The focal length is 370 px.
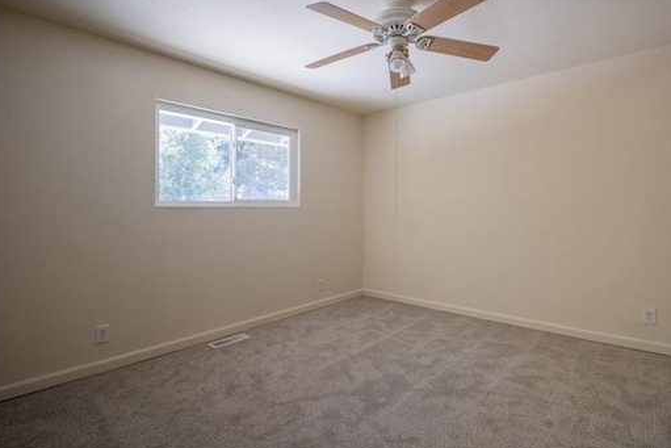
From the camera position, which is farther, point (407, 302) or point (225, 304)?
point (407, 302)

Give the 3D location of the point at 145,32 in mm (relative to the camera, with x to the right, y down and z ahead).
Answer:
(-1308, -1332, 2590)

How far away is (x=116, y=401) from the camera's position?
7.58ft

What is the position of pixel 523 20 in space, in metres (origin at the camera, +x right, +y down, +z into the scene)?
(1.23, -1.34, 2.27)

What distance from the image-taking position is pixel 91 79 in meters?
2.65

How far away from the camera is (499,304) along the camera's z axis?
3579mm

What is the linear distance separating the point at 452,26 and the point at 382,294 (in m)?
3.15

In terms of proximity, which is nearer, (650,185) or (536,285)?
(650,185)

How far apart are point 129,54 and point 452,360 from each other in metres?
3.33

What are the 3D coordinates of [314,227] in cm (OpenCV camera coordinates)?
(-22, 4, 420)

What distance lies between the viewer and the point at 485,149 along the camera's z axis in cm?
362

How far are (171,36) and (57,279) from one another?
5.95ft

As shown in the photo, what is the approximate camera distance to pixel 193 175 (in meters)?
3.25

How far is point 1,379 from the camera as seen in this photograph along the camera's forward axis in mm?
2377

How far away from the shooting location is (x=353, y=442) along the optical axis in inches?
72.1

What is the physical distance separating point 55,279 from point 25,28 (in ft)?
5.23

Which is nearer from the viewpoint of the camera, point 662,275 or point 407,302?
point 662,275

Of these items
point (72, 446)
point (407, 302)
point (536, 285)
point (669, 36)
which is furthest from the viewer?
point (407, 302)

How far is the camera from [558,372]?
2457 millimetres

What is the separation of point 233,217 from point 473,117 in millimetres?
2618

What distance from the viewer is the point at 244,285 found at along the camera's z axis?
357cm

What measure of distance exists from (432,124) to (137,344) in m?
3.48

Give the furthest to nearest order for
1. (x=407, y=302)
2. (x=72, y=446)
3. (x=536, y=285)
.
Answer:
(x=407, y=302) > (x=536, y=285) > (x=72, y=446)
